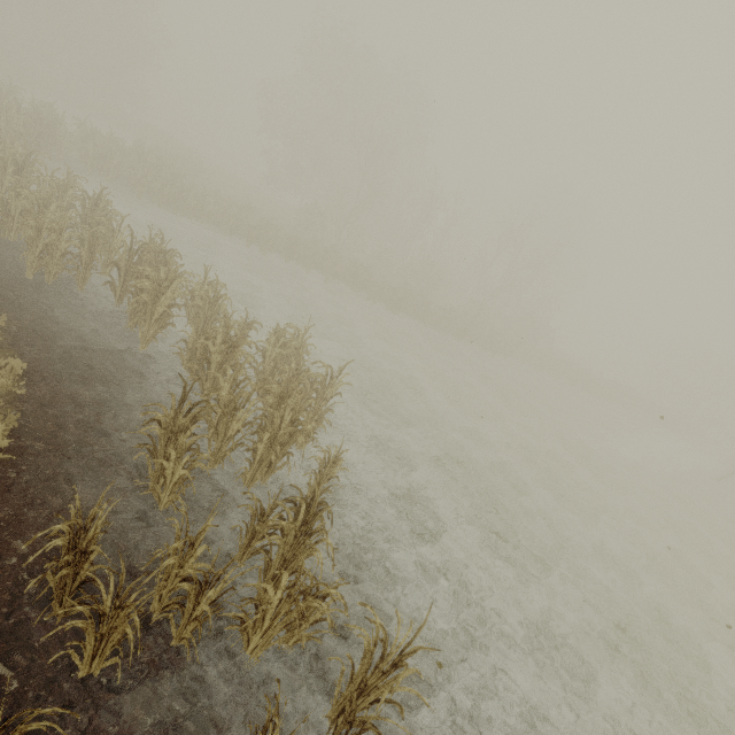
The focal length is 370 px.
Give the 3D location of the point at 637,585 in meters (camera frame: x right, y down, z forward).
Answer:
(7.72, 6.21, 10.49)

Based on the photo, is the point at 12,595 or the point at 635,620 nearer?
the point at 12,595

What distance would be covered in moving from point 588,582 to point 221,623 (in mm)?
9155

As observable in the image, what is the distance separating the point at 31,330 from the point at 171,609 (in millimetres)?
6319

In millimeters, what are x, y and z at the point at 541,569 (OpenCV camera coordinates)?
(4176, 4837, 8820)

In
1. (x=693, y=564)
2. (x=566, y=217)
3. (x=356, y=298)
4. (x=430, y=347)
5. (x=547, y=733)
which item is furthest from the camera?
(x=566, y=217)

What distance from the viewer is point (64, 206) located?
1058 centimetres

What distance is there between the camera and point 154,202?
1947 centimetres

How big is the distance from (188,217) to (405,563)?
20.2 meters

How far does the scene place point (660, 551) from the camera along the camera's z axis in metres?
13.2

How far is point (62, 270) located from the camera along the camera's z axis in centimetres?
867

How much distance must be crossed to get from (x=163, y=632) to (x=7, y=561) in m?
1.85

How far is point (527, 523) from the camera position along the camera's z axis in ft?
33.9

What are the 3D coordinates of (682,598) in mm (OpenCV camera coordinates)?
(9530, 6995, 11109)

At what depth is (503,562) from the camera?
831cm

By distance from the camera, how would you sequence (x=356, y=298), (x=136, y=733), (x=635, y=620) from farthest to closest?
(x=356, y=298) → (x=635, y=620) → (x=136, y=733)

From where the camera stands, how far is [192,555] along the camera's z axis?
13.4ft

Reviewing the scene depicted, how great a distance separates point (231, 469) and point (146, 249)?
6122mm

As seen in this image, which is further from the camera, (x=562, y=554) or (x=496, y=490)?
(x=496, y=490)

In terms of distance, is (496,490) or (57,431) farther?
(496,490)
